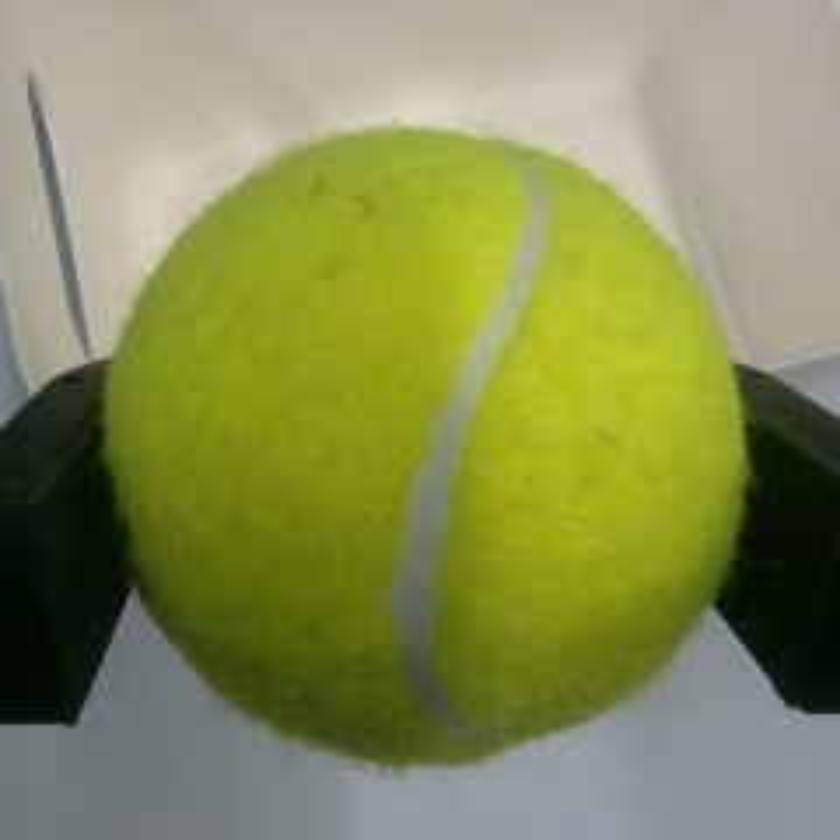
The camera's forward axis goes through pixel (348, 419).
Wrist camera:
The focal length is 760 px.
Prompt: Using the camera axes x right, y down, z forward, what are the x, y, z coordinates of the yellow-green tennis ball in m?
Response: (0.006, 0.002, 0.060)

